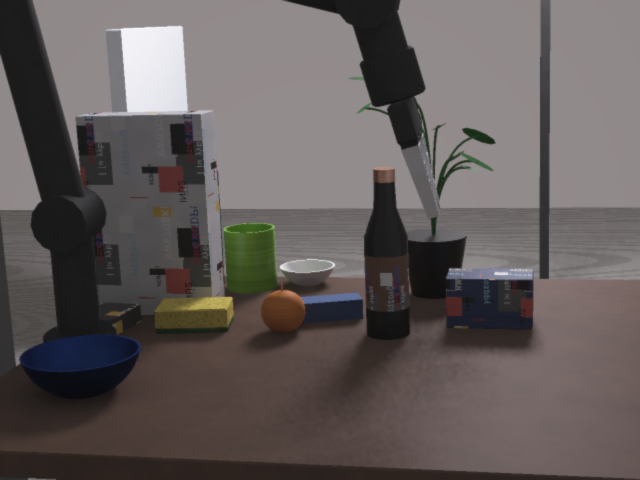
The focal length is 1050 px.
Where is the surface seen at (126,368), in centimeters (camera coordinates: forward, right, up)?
(124.0, -22.9, -15.2)

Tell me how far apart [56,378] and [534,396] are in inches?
21.57

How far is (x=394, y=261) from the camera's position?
1.404 meters

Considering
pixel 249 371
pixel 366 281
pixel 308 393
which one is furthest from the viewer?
pixel 366 281

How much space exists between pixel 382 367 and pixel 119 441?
0.358 m

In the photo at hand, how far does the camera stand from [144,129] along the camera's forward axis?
5.025 ft

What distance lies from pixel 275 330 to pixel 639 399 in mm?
515

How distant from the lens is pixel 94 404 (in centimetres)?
122.6

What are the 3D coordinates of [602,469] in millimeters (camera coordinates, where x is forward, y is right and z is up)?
(999, 270, -219)

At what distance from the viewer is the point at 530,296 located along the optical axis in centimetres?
143.5

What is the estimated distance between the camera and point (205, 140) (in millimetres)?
1528

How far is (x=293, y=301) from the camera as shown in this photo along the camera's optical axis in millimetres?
1458

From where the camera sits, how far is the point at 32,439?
112.9 centimetres

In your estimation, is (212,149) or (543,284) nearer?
(212,149)

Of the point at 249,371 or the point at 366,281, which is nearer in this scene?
the point at 249,371

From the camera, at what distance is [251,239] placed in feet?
5.513

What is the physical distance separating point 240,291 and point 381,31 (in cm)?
60.6
